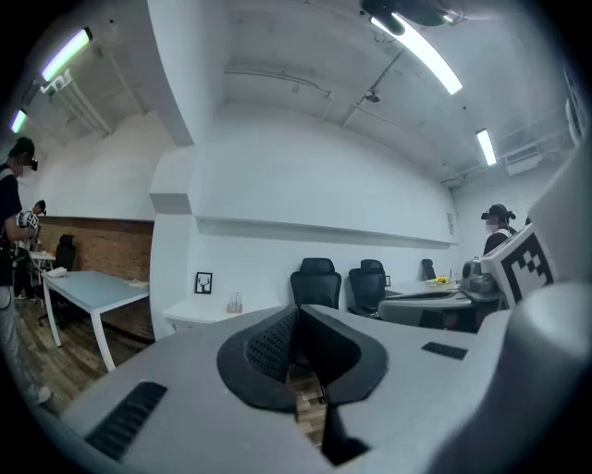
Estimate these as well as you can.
depth at pixel 275,201:
1.2 m.
pixel 363,159 camera range:
1.6 m.
pixel 382,196 depth value:
1.6 m.
camera depth of pixel 245,252:
1.3 m.
pixel 263,270 distance to camera:
1.3 m.
